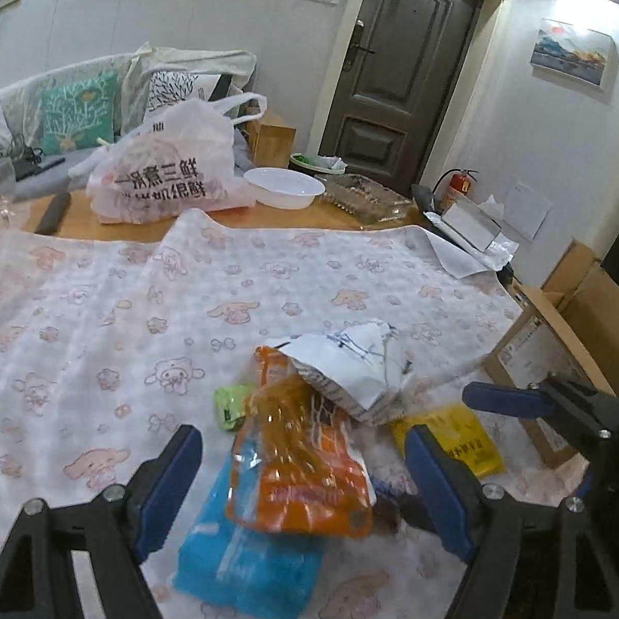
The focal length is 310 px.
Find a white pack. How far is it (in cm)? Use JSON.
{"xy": [350, 367], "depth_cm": 19.8}
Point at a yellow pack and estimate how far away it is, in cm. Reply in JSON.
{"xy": [455, 443], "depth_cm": 22.3}
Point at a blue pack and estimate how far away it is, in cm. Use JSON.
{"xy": [248, 566], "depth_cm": 12.1}
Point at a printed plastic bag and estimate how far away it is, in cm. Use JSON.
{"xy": [167, 172], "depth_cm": 31.5}
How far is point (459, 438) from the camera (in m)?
0.227
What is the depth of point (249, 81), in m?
1.148
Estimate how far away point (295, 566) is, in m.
0.126
